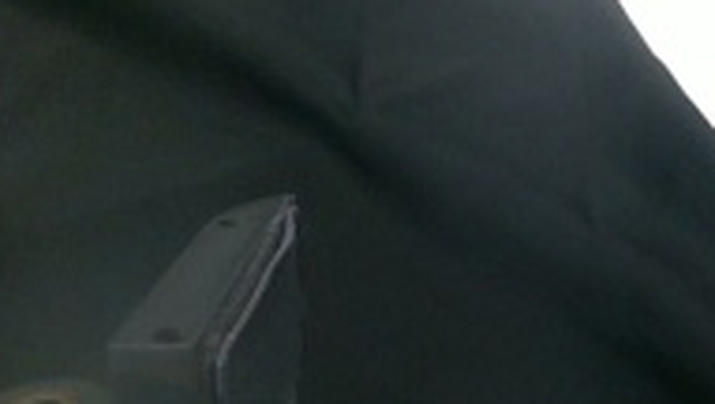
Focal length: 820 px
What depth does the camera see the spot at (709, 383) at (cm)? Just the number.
11
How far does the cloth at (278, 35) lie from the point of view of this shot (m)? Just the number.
0.19
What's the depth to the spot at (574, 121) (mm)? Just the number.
162
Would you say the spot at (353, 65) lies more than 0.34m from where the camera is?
no
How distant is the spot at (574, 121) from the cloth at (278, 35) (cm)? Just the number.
7
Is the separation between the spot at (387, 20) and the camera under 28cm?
yes
